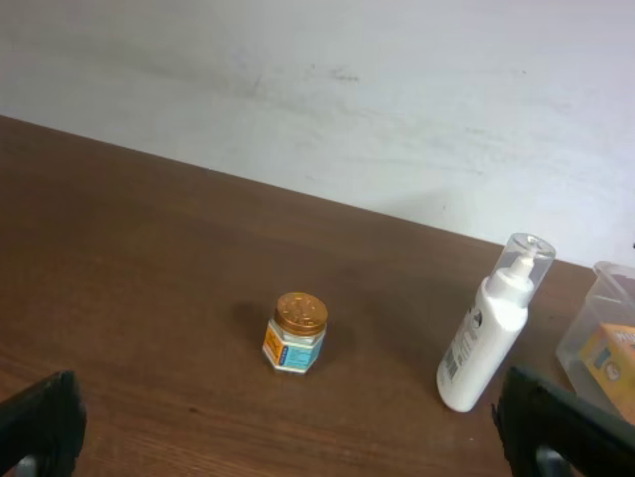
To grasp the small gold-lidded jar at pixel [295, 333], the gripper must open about 0.04 m.
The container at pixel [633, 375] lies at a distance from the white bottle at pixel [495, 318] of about 0.12 m.
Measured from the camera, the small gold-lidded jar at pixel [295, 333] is 0.30 m away.
